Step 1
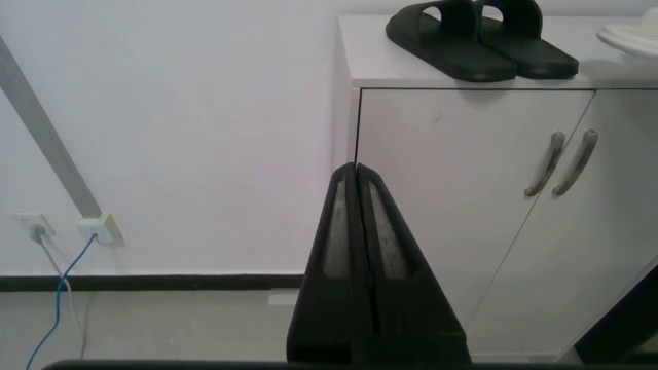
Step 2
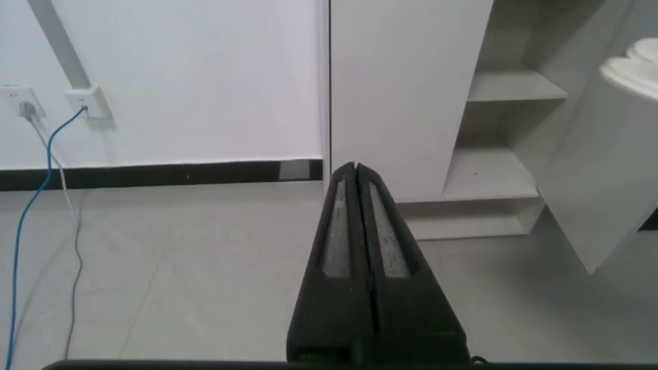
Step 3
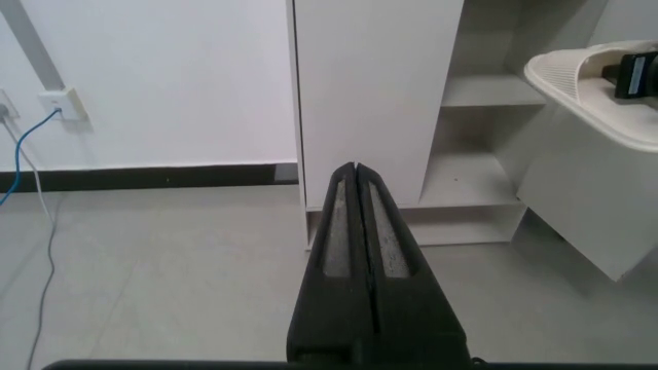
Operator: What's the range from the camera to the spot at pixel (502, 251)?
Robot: 76.2 cm
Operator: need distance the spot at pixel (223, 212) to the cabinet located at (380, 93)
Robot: 50.6 cm
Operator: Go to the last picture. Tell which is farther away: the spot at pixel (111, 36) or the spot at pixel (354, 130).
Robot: the spot at pixel (111, 36)
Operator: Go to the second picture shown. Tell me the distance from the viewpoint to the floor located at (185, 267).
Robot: 71.8 cm
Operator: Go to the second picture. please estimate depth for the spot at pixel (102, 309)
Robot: 64.8 cm
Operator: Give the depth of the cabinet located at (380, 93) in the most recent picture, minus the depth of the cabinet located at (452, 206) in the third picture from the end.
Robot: 11.3 cm
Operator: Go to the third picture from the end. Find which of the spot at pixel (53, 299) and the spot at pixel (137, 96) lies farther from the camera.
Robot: the spot at pixel (53, 299)
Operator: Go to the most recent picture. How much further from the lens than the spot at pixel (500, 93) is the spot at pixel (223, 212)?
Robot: 20.1 cm
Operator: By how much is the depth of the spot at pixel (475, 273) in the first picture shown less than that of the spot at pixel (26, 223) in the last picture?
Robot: 30.3 cm
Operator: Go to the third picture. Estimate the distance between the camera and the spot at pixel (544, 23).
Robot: 59.8 cm
